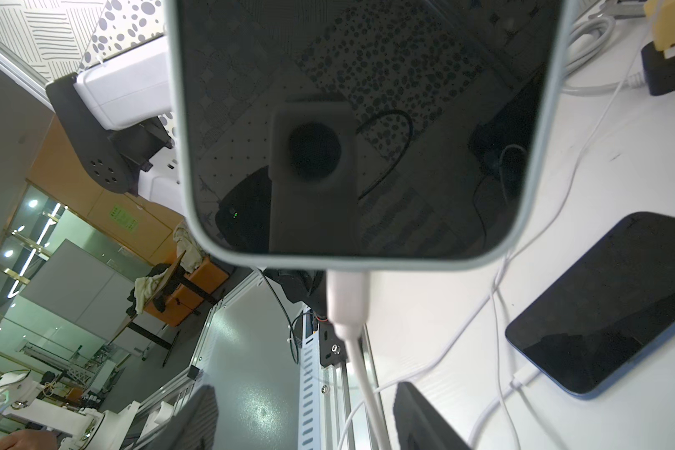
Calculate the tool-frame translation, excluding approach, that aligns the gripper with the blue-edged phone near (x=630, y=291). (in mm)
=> The alignment correction needed for the blue-edged phone near (x=630, y=291) in the gripper frame is 245 mm right and 39 mm down.
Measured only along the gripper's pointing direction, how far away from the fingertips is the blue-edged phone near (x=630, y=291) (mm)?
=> The remaining forward travel before the fingers are even with the blue-edged phone near (x=630, y=291) is 112 mm.
